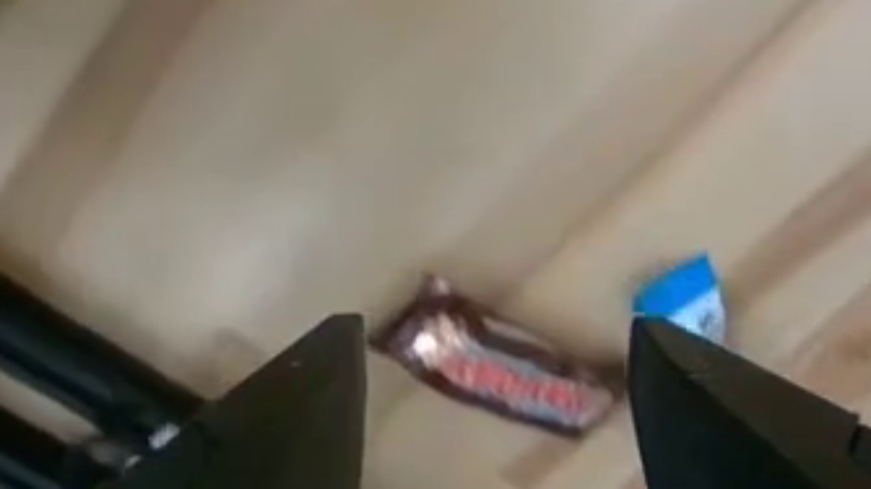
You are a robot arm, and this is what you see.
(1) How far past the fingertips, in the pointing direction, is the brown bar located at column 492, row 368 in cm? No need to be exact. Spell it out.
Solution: sixteen centimetres
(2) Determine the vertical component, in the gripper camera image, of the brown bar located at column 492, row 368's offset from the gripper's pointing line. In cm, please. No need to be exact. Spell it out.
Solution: down ten centimetres
